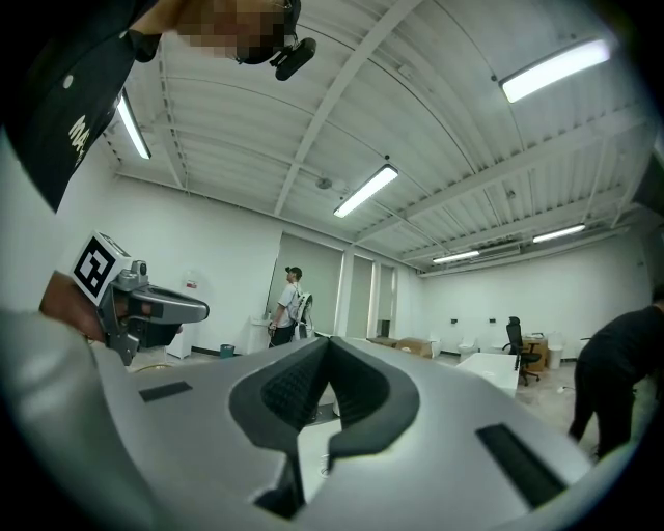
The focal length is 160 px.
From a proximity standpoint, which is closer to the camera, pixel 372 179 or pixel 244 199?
pixel 372 179

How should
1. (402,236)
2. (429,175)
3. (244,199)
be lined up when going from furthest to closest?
(402,236) → (244,199) → (429,175)

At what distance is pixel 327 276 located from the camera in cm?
346.1

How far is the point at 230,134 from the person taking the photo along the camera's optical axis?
1369 millimetres

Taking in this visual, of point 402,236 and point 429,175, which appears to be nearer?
point 429,175

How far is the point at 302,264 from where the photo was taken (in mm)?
3199

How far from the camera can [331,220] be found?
10.530ft

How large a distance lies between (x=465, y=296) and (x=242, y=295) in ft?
17.276

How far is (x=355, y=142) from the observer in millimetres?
1471

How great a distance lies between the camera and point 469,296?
11.076 feet

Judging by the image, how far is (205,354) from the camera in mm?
1903

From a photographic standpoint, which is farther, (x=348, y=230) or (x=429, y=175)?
(x=348, y=230)

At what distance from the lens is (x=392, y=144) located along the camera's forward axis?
141.2 centimetres

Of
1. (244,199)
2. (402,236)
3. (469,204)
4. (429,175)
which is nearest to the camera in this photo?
(429,175)

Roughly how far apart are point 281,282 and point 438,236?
350.9 cm

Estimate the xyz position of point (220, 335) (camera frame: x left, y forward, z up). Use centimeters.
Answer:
(186.8, 210.4, -120.5)

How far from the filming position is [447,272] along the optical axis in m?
3.845

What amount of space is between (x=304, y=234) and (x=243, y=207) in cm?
135.3

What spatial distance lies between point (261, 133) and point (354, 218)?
83.59 inches

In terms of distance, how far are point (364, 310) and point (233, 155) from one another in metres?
4.008

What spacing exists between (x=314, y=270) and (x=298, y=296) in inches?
53.19

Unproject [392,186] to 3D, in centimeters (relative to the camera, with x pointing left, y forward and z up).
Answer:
(-84.3, 203.4, 109.6)

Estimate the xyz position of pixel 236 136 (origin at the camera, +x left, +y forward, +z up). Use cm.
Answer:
(119.1, 140.6, 153.8)
